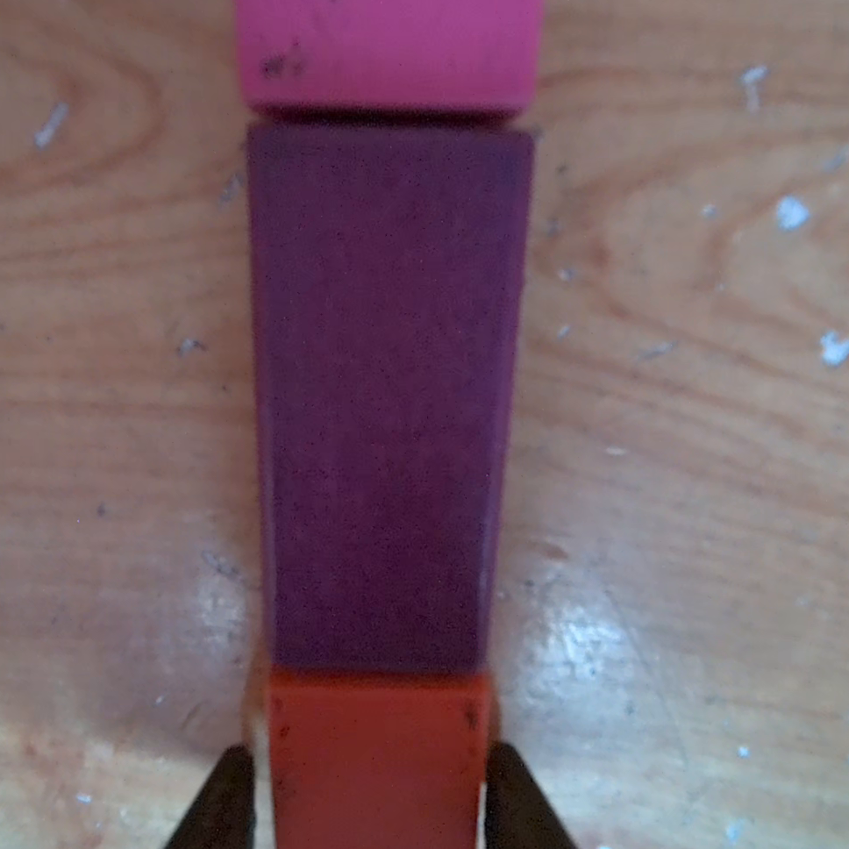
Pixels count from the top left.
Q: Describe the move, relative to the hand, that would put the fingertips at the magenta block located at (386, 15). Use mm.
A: Should be 2 millimetres to the right, 97 millimetres up and 4 millimetres forward.
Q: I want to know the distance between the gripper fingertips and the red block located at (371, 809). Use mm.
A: I'd put it at 16 millimetres.
